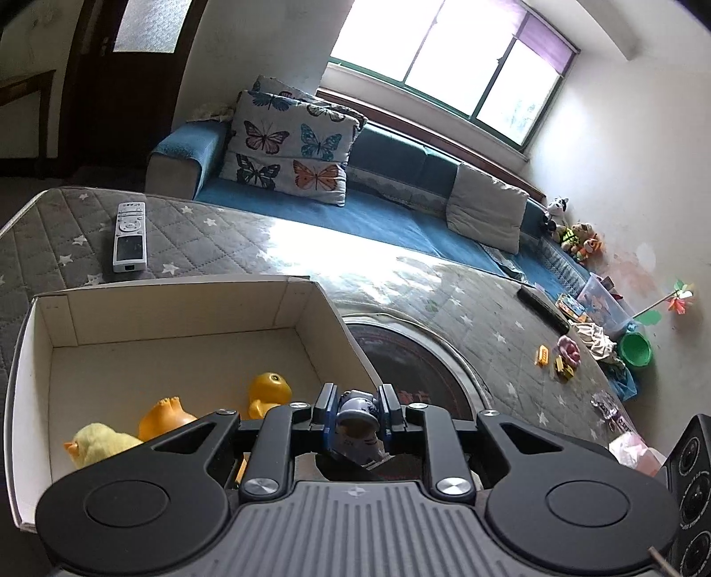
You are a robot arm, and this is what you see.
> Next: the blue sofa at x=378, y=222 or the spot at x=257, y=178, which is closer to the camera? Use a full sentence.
Between the spot at x=257, y=178 and the blue sofa at x=378, y=222, the nearer to the camera turns out to be the spot at x=257, y=178.
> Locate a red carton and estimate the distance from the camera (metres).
I can't find the red carton in this picture.
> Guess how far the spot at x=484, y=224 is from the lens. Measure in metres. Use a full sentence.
Measured from the camera, the spot at x=484, y=224 is 1.961 m away.
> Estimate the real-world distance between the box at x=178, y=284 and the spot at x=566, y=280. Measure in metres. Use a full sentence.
From the box at x=178, y=284 to the spot at x=566, y=280 it is 2.338 m.
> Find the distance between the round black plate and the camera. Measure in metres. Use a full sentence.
Relative to the camera, the round black plate sits at a depth of 0.398 m.
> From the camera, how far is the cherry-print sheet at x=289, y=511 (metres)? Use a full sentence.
I don't see the cherry-print sheet anywhere in the frame.
